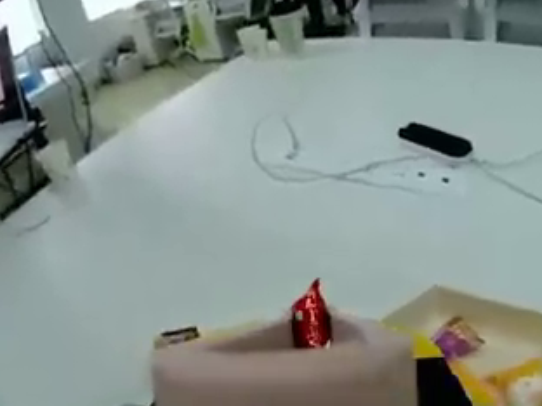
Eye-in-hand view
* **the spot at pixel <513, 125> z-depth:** 46.0 centimetres.
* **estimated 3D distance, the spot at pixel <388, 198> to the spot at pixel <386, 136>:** 14.6 centimetres.
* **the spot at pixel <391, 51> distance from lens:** 82.1 centimetres.
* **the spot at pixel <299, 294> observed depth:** 35.6 centimetres.
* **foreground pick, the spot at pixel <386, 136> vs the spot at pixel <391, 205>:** The spot at pixel <391, 205>.
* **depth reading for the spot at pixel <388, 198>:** 42.4 centimetres.
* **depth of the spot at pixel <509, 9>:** 116.9 centimetres.
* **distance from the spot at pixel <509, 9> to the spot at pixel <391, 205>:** 141.9 centimetres.
